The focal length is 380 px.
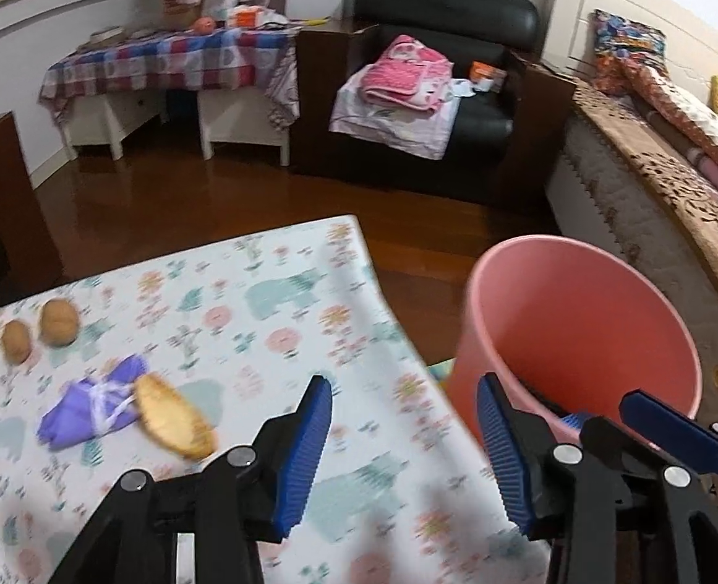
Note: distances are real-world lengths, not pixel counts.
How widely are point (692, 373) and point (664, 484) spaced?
28.2 cm

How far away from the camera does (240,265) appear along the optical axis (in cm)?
32.2

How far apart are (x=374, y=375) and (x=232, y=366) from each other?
10.2 cm

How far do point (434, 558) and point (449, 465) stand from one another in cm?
6.1

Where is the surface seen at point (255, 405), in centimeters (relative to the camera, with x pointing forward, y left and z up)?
(24.3, 7.1, -7.5)

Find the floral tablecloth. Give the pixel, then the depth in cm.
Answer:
[262,315], 29.4 cm

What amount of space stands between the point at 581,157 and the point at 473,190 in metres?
0.410

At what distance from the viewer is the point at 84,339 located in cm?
25.8

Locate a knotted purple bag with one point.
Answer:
[86, 414]

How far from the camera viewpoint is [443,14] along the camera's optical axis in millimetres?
1267

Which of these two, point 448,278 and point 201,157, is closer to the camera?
point 448,278

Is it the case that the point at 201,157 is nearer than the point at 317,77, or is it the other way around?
the point at 317,77

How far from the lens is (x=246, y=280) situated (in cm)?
31.5

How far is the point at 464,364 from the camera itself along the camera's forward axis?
0.284 meters

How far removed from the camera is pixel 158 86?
119.4 cm

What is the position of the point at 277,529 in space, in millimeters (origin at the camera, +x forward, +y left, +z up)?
(65, 18, -47)

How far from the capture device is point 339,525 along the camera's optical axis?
0.626 ft

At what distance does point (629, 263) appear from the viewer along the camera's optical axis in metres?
0.700

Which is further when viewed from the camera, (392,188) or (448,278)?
(392,188)

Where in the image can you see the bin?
(577, 315)
